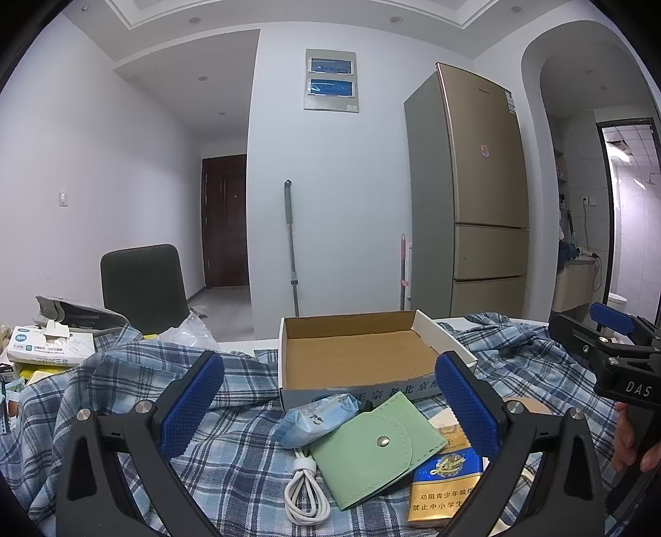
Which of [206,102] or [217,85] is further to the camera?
[206,102]

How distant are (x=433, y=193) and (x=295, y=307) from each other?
0.96m

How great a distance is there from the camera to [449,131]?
2.910 feet

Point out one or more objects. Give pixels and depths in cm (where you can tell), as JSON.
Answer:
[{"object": "white cable", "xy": [306, 492]}, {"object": "cardboard box", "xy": [355, 355], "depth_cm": 36.5}, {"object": "tissue packet", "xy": [316, 417], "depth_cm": 19.3}, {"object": "cigarette pack", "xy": [444, 483]}, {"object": "green pouch", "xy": [374, 450], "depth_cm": 16.2}]

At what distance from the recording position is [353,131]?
128.9 centimetres

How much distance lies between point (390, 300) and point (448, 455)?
1.40m

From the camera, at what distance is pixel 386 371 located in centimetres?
32.3

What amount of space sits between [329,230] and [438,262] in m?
0.61

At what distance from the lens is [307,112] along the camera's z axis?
1.23 meters

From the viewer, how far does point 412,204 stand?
1.40 m

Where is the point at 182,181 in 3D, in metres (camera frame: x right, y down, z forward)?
(-1.989, -1.308, 2.827)

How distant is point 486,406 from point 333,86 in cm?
166.0

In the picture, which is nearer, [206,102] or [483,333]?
[483,333]

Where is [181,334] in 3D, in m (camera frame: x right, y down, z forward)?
(-0.212, 0.080, 0.313)

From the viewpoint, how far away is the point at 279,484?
153mm

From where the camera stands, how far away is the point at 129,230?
5.648ft

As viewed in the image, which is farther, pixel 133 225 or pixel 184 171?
pixel 184 171

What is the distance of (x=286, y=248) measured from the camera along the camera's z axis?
136.1 centimetres
